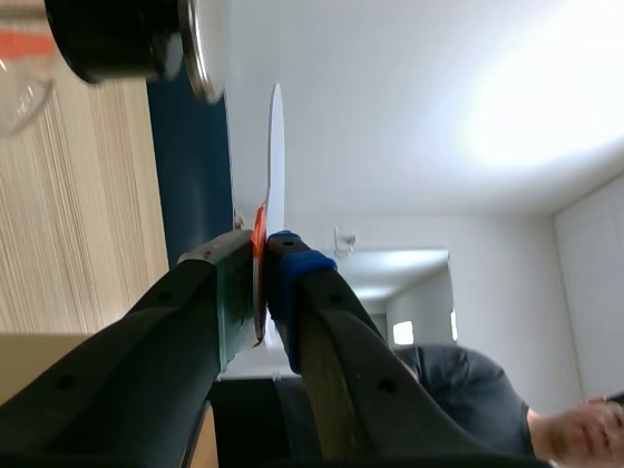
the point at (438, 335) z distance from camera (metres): 2.8
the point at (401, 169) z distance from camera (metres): 2.2
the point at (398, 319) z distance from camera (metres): 3.3
